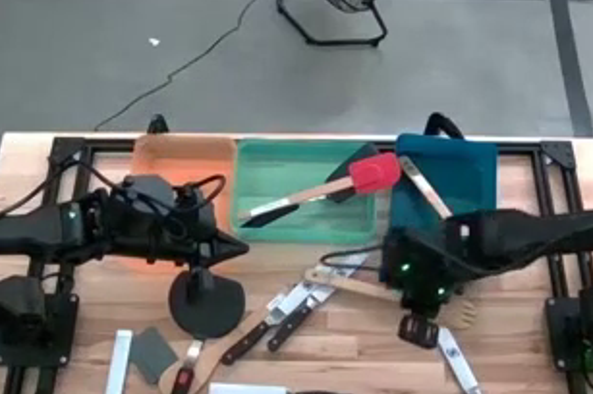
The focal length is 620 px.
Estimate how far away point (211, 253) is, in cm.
84.9
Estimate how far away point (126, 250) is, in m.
0.808
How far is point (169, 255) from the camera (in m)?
0.838
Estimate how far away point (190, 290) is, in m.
0.816
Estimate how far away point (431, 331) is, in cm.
85.7
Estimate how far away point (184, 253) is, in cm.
84.3
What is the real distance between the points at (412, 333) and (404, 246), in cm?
14.7
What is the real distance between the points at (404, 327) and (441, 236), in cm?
15.0
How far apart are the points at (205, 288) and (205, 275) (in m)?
0.020
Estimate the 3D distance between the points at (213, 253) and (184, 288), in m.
0.061
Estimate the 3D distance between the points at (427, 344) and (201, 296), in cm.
31.7
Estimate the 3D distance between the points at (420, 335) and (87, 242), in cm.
45.5
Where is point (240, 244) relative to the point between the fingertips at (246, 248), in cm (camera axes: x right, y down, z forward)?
-0.8, -0.6, -1.1
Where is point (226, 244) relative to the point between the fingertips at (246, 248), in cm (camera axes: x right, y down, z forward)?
-2.5, -0.6, -2.9
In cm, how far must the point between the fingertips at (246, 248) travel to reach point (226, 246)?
4.0
